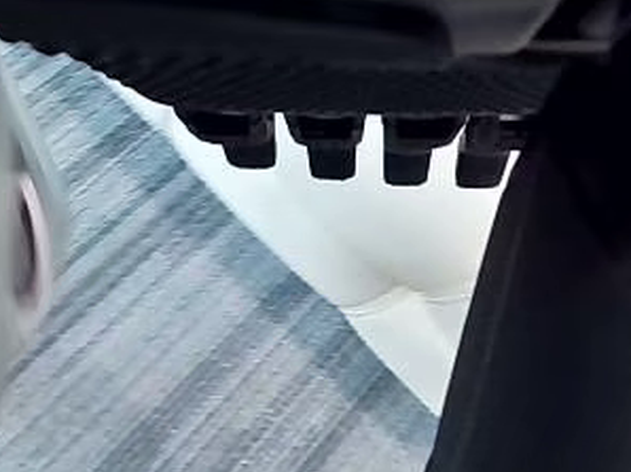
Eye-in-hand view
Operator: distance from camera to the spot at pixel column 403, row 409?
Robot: 62.2cm
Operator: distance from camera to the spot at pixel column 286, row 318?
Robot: 60.7cm
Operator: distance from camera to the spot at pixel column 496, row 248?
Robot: 6.2cm
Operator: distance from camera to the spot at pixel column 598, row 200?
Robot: 4.9cm
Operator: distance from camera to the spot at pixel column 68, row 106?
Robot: 58.9cm
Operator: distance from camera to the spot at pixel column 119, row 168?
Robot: 59.1cm
